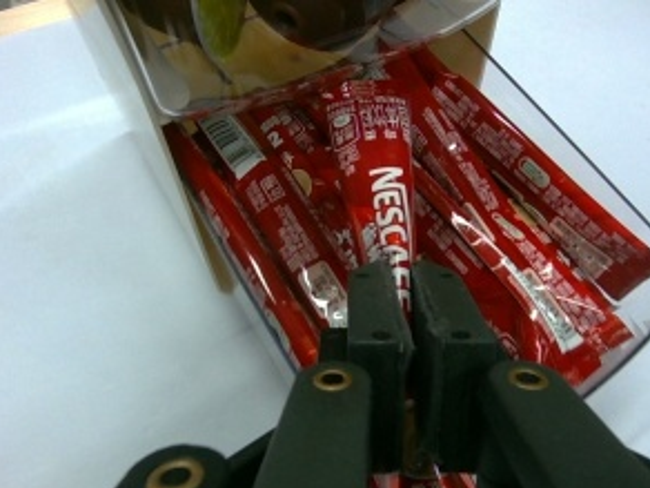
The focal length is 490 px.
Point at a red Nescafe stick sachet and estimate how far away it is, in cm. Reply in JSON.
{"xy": [617, 261], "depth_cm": 16.2}
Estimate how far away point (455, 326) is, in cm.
8.2
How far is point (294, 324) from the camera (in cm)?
13.5
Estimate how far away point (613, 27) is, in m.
0.345
